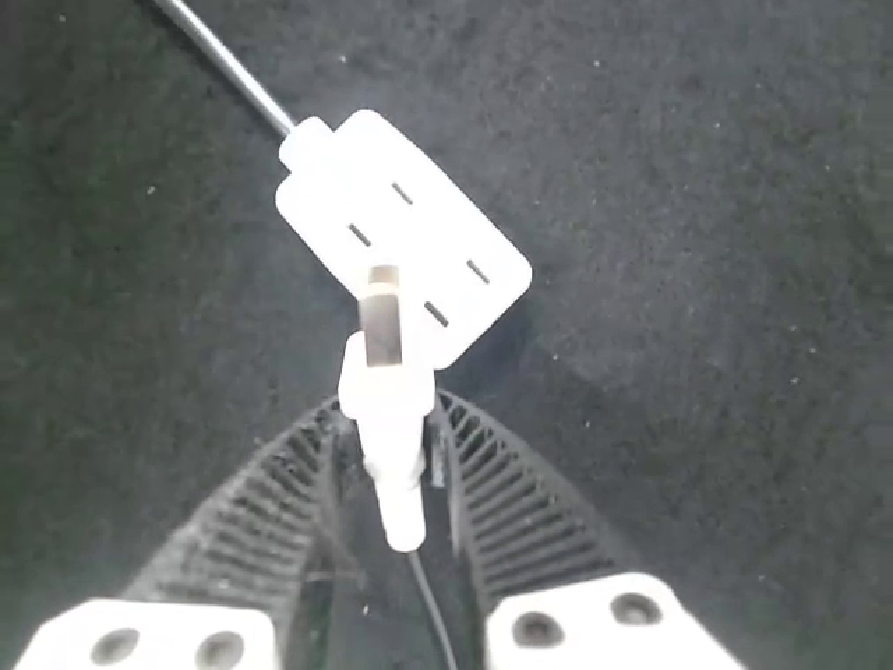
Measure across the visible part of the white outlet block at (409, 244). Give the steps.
Physical size ≈ 5.4 cm
Edge pixels: (294, 129), (491, 325)
Apparent size = sqrt((491 - 294)^2 + (325 - 129)^2) = 278 px
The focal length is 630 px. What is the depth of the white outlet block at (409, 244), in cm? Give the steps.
Depth = focal length * physical size / apparent size = 630 * 5.4 / 278 = 12.2 cm
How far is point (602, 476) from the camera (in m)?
0.15
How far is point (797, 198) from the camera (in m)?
0.15
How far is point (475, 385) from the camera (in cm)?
14.4
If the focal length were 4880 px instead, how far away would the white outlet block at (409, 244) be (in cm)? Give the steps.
Depth = focal length * physical size / apparent size = 4880 * 5.4 / 278 = 94.8 cm
